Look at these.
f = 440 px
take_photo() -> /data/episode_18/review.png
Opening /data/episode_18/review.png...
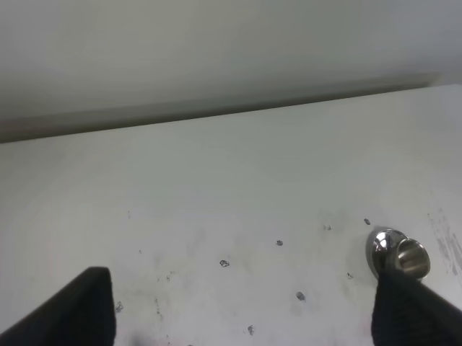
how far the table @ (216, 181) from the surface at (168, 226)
About 9.3cm
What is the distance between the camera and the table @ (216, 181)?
About 57.9cm
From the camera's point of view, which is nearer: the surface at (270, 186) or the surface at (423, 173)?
The surface at (270, 186)
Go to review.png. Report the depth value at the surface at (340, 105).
About 73.3cm
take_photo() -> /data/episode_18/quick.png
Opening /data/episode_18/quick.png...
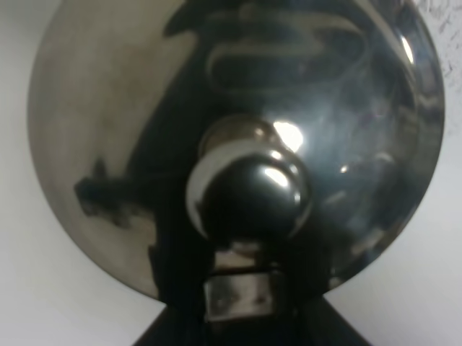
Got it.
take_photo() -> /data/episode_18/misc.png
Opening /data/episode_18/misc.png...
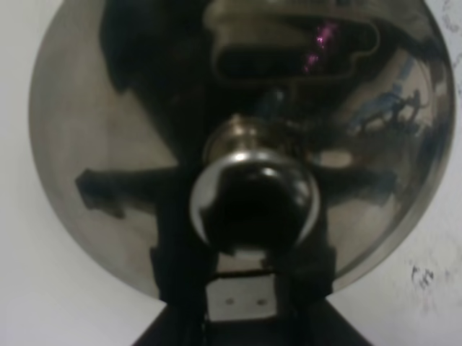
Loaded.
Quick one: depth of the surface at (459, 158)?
About 18.7cm
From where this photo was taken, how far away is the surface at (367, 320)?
About 22.5cm
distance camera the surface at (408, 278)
About 21.1cm
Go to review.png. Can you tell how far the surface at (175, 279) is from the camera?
About 50.3cm
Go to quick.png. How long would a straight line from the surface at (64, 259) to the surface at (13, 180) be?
About 5.4cm
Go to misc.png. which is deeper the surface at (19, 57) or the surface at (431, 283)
The surface at (19, 57)
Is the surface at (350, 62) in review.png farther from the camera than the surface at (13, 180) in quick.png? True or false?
True
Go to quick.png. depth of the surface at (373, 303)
About 25.7cm
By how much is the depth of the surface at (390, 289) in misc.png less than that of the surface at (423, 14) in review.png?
46.1cm
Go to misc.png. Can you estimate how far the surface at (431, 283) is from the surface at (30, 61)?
About 24.0cm
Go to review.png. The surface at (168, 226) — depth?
About 52.7cm
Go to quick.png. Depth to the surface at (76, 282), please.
About 27.0cm
